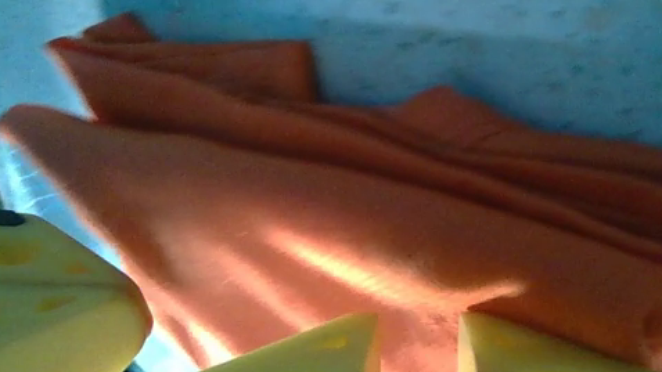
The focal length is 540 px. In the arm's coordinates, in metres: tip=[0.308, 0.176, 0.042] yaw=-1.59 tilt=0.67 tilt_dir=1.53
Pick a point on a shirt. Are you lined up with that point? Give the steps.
Shirt: pixel (381, 202)
Spot straight below the gripper: (431, 327)
Gap right in the image ≈ -0.014 m
Gap up in the image ≈ 0.019 m
Image right, in the arm's axes = (cos(yaw), sin(yaw)) = (cos(-1.59), sin(-1.59)) = (-0.019, -1.000)
Image up, in the arm's axes = (-sin(yaw), cos(yaw)) = (1.000, -0.019)
Move = gap right * image right + gap up * image up = -0.014 * (-0.019, -1.000) + 0.019 * (1.000, -0.019) = (0.019, 0.014) m
New position = tip + move = (0.308, 0.176) + (0.019, 0.014) = (0.327, 0.190) m
Distance to move = sqrt(0.019^2 + 0.014^2) = 0.024 m
Lined up (within 0.02 m)? 0.024 >= 0.02, so no
